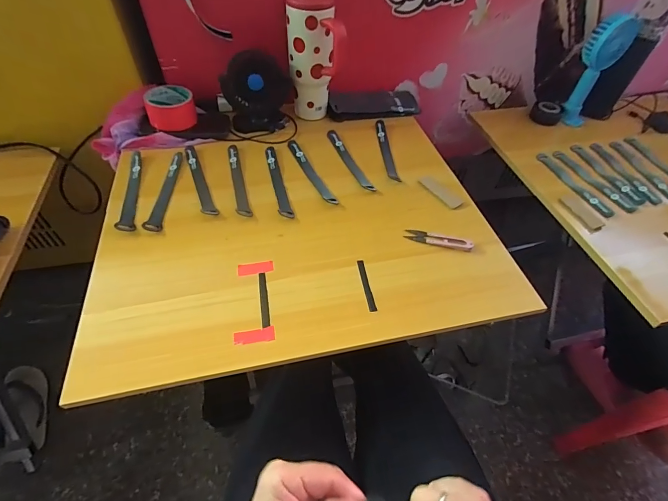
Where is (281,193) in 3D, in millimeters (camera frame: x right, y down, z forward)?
(-89, -98, 601)

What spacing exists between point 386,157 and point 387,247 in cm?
23.3

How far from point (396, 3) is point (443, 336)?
33.41 inches

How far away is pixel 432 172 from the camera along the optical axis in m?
0.657

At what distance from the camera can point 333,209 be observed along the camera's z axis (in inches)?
22.91

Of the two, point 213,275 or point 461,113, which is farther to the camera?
point 461,113

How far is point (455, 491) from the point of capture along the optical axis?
26.6cm

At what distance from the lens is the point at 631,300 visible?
55.7cm

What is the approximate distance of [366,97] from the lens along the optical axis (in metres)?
0.799

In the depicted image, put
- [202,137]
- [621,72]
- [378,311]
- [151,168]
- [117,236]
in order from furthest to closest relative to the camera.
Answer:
1. [621,72]
2. [202,137]
3. [151,168]
4. [117,236]
5. [378,311]

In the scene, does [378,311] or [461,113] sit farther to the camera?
[461,113]

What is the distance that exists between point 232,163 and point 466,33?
576mm

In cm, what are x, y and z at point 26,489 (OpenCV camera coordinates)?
(-67.5, 52.5, 77.7)

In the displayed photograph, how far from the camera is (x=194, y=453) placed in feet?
2.728

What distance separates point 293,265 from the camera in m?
0.510

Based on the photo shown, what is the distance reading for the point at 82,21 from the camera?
30.57 inches

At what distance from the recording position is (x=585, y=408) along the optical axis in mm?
951

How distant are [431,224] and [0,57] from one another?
0.941m

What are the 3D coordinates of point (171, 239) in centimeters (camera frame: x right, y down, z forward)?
(-24.2, -1.7, 52.7)

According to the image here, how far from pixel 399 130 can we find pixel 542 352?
0.783m

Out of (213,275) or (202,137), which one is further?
(202,137)

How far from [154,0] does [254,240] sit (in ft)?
1.572

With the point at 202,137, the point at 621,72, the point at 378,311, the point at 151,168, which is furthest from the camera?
the point at 621,72
